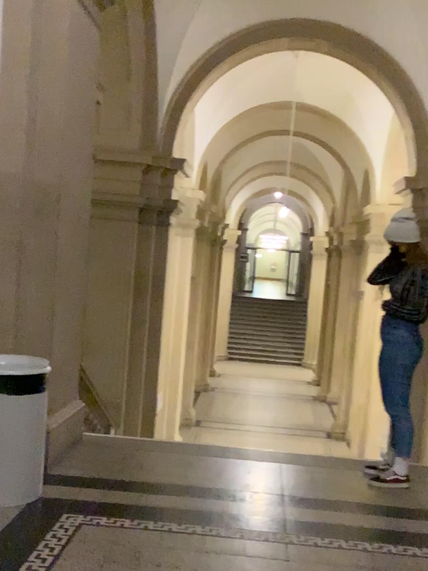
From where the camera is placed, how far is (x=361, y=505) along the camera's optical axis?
4113 millimetres

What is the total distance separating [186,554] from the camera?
3.25 metres

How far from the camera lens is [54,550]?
3.19 metres

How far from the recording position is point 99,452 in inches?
186

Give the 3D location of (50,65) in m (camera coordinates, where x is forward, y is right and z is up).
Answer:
(4.38, -0.95, 1.28)

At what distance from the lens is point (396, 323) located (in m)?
4.56

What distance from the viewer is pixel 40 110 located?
4343 millimetres

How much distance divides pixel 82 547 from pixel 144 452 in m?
1.58

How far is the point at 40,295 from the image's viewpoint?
441 centimetres

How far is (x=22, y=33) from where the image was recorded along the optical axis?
4225 mm

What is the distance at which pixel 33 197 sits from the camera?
4337mm

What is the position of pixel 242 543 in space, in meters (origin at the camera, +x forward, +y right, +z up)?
(3.42, 0.13, -1.21)

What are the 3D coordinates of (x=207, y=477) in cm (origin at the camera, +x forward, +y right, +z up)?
(444, -4, -116)
